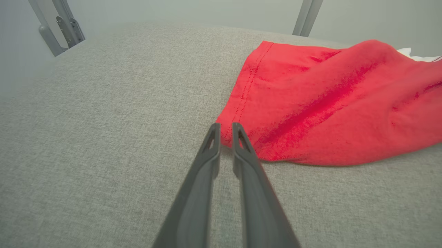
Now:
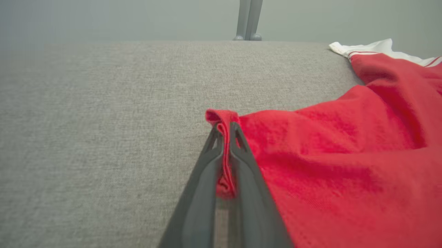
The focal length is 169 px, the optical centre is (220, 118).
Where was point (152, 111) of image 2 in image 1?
[255, 48]
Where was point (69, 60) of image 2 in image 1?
[205, 27]
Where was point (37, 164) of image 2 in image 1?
[211, 54]
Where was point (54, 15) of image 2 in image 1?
[167, 8]
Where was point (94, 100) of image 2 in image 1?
[226, 41]
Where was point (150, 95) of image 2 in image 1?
[252, 44]
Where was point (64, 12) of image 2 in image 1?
[174, 8]
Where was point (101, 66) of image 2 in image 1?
[223, 31]
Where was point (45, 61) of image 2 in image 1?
[192, 25]
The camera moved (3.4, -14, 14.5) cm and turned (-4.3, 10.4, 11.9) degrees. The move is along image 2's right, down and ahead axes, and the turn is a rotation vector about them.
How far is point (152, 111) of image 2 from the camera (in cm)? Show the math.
Match in image 1: (255, 48)
Lens distortion: small
With the camera's turn undone = (255, 48) rotated by (4.3, -10.4, -11.9) degrees = (208, 31)
Shift in y = 31 - 111 = -80 px
Pixels from centre = 31 - 118 = -87 px
Depth = (focal length × move down - pixels from centre × move ahead) / shift = (169 × (-14) - (-87) × 14.5) / (-80) = (-2366 - (-1261.5)) / (-80) = -1104.5 / (-80) = 13.8 cm
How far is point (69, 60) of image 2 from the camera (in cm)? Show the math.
Match in image 1: (205, 27)
Lens distortion: too large to triangulate
Depth by eye ≈ 18.4 cm
